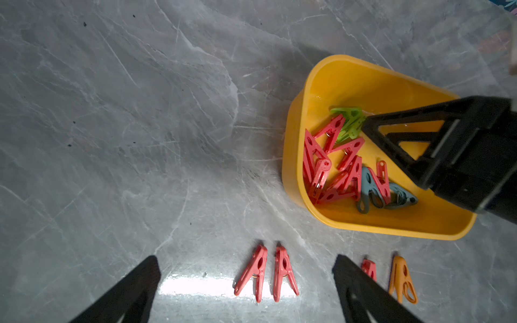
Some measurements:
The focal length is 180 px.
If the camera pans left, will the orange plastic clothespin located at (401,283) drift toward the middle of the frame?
no
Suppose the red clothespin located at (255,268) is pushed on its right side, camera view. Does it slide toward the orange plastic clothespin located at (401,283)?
no
